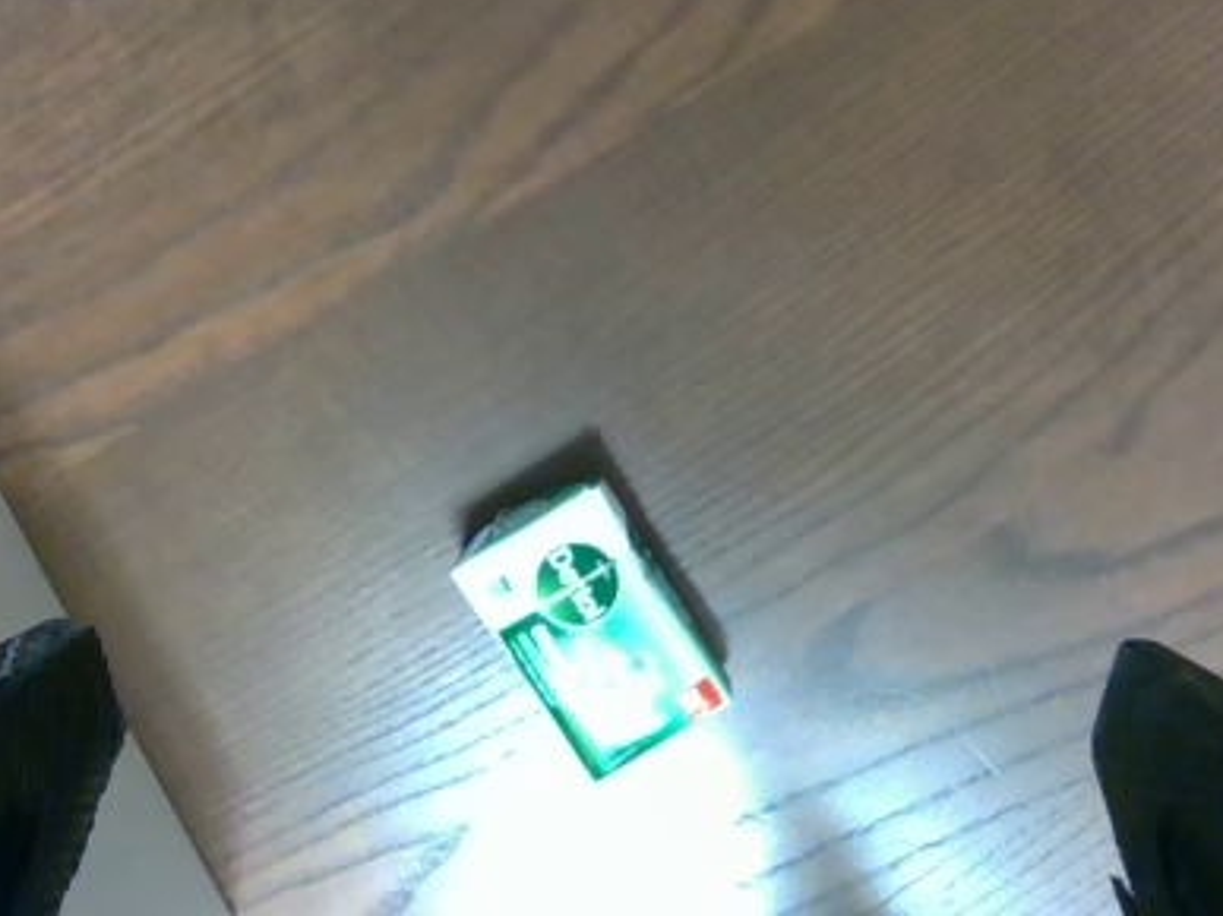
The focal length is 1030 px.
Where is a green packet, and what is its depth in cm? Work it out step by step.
Location: (560, 582)
Edges: (516, 510), (663, 739)
Size in the image = √((663 - 516)² + (739 - 510)²) = 272 px
Physical size ≈ 8.8 cm
Depth = focal length · physical size / size in the image = 1030 · 8.8 / 272 = 33.3 cm
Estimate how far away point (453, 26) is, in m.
0.343
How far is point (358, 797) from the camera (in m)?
0.364
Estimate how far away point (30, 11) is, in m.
0.344
